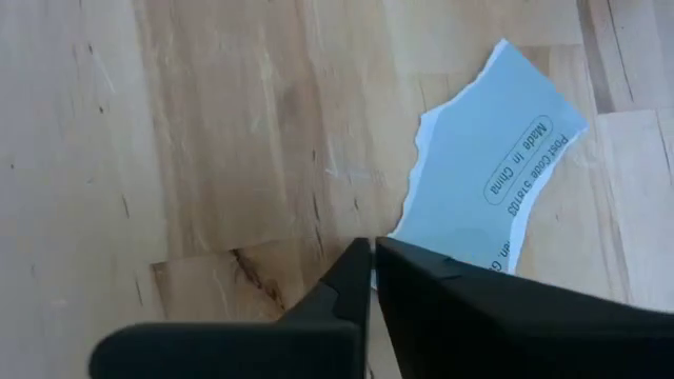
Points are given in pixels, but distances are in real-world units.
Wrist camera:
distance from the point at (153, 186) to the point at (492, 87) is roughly 5 inches
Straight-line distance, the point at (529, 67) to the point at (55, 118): 6 inches.
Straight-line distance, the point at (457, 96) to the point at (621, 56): 3 inches.
